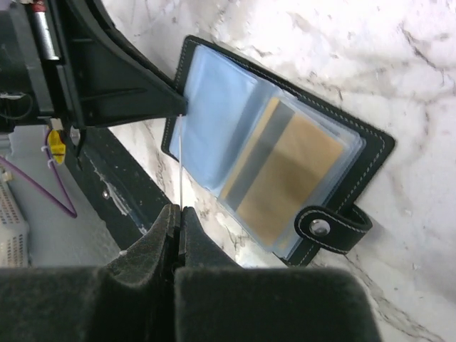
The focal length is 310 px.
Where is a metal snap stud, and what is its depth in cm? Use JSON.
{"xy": [318, 227], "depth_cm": 15.8}
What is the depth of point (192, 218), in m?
0.121
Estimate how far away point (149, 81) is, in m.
0.227
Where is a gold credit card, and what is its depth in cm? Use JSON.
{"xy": [291, 152], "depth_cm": 18.6}
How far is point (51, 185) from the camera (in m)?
0.554
